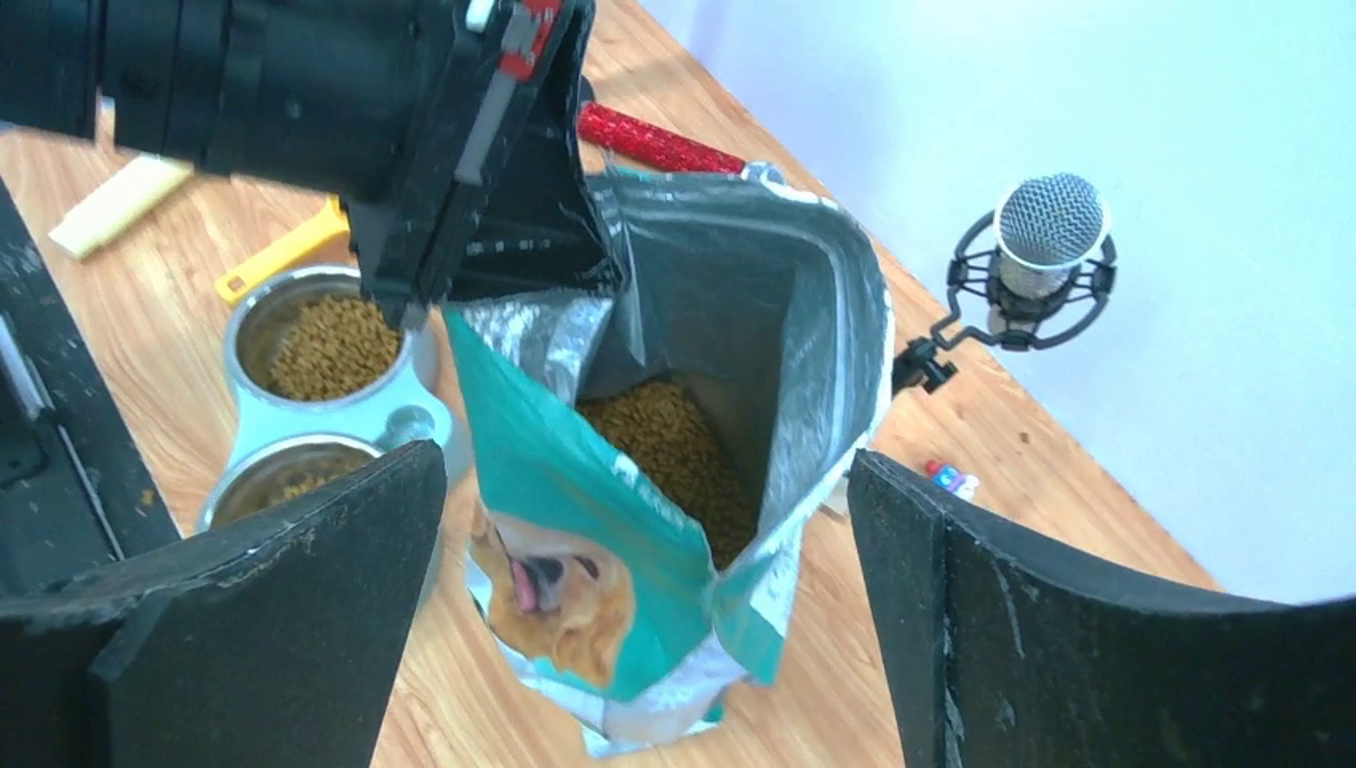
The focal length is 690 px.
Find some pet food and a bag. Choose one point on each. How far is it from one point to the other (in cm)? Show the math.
Pet food: pixel (341, 344), depth: about 54.2 cm
Bag: pixel (741, 324), depth: about 27.1 cm
Offset in the image plane: about 28.9 cm
Depth offset = 54.2 - 27.1 = 27.1 cm
Straight-line distance = sqrt(offset in the image plane^2 + depth offset^2) = sqrt(28.9^2 + 27.1^2) = 39.6 cm
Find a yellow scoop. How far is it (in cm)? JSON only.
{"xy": [322, 228], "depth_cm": 59.0}
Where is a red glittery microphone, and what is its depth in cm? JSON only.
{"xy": [624, 135], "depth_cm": 73.3}
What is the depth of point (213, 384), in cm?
53.8
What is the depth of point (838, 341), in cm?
21.5
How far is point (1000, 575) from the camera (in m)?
0.079
